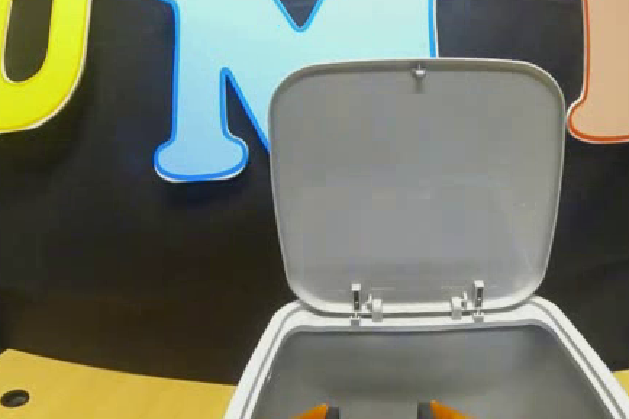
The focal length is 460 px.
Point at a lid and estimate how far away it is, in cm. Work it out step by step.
Location: (413, 142)
Edge pixels: (273, 185), (560, 185)
Span in pixels = 560 − 273 = 287 px
Physical span ≈ 18.9 cm
Distance from the camera = focal length × physical span / span in pixels = 460 × 18.9 / 287 = 30.3 cm
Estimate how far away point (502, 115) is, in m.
0.273
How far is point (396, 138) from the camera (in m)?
0.282
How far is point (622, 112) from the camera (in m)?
0.498
